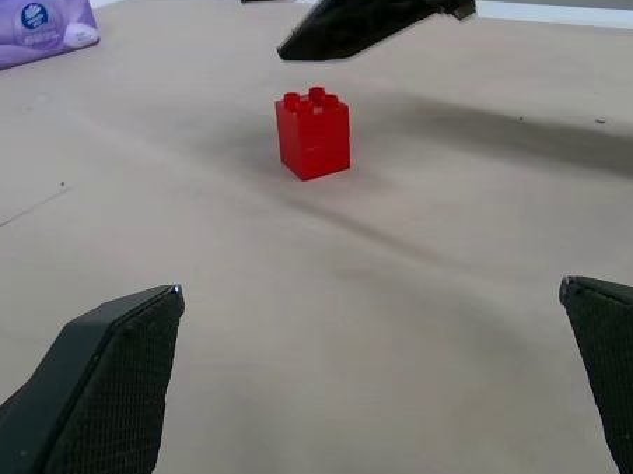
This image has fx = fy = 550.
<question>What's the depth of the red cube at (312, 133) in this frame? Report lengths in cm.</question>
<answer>29.1cm or so.</answer>
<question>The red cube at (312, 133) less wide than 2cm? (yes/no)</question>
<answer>no</answer>
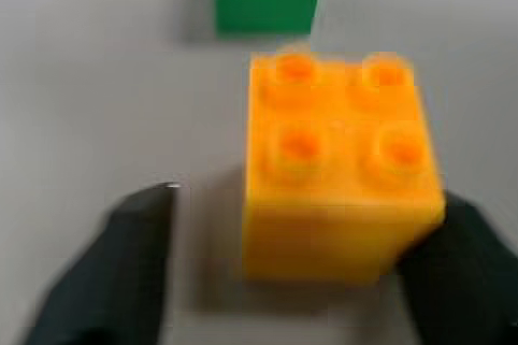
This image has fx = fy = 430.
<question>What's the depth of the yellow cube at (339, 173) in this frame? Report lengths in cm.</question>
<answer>7.5cm or so.</answer>
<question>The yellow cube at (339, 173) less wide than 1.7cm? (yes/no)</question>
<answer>no</answer>
